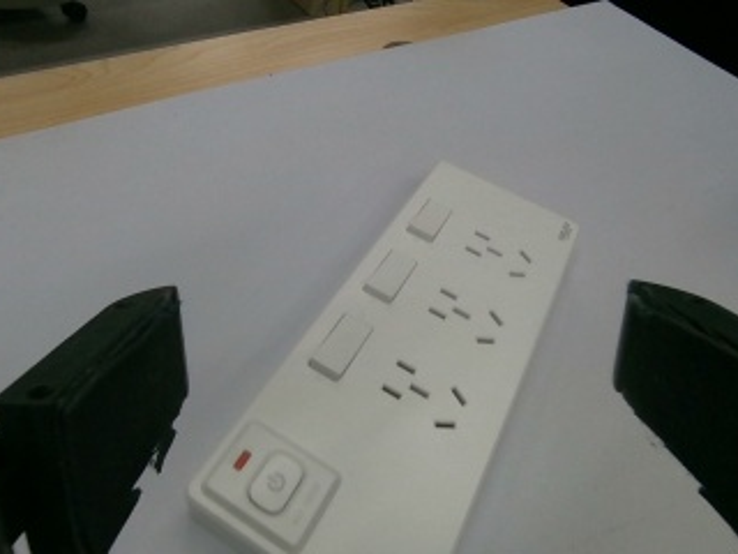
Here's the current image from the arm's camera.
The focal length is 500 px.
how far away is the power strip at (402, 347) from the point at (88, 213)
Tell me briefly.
Somewhere around 176 millimeters.
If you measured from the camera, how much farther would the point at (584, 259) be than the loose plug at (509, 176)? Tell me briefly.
This photo doesn't show any loose plug.
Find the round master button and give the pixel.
(273, 483)
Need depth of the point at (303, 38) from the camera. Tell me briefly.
Depth: 426 millimeters.
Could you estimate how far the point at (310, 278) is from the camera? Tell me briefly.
Around 250 millimeters.
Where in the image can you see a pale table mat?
(33, 231)
